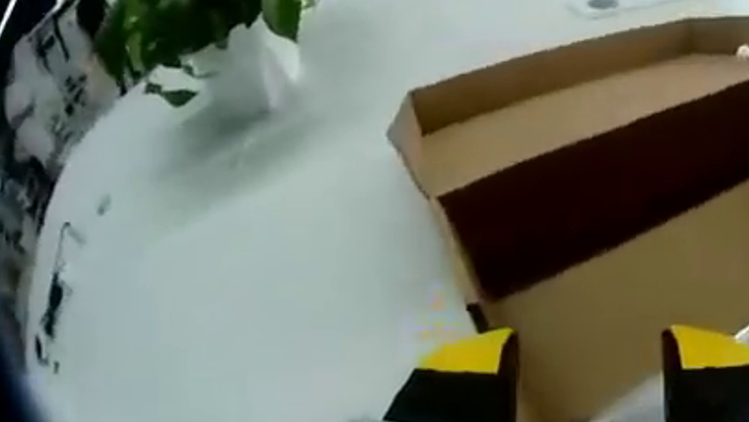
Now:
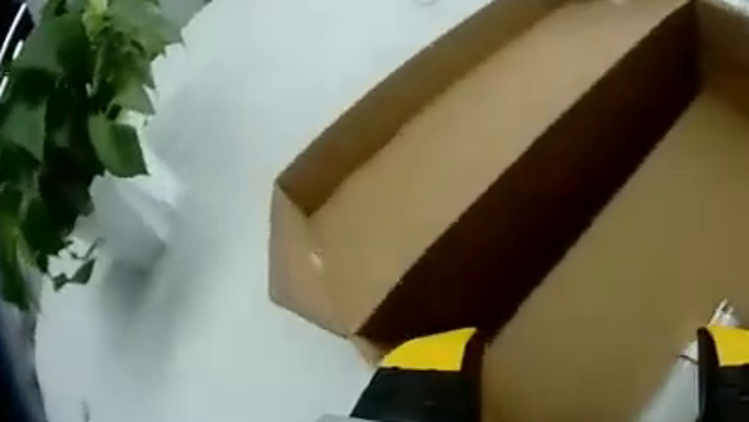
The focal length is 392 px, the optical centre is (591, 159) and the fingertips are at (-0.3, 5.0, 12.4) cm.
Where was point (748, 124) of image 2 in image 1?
out of view
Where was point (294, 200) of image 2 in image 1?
[418, 115]
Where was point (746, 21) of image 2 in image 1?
out of view
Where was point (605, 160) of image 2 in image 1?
[688, 176]
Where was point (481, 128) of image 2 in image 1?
[602, 106]
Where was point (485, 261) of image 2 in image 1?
[557, 209]
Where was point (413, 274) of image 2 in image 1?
[495, 180]
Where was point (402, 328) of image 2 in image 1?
[471, 225]
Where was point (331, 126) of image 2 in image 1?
[484, 68]
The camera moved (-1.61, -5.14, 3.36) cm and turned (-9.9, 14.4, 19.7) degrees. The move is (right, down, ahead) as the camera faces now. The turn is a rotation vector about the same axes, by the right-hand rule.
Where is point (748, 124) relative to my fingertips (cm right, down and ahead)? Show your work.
Same point in image 1: out of view, so can't triangulate
Depth by eye ≈ 29.7 cm
Right of the camera ≈ 12.6 cm
Down from the camera ≈ -2.8 cm
Offset = (right, down, depth) − fingertips = (12.6, -2.8, 29.7) − (-0.3, 5.0, 12.4) = (12.9, -7.8, 17.3) cm
Between the fingers? no
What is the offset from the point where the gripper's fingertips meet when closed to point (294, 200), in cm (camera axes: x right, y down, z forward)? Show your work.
Same point in image 1: (418, 115)
Lens distortion: too large to triangulate
Depth by eye ≈ 22.0 cm
Right of the camera ≈ -21.2 cm
Down from the camera ≈ 2.9 cm
Offset = (right, down, depth) − fingertips = (-21.2, 2.9, 22.0) − (-0.3, 5.0, 12.4) = (-20.9, -2.1, 9.6) cm
Between the fingers? no
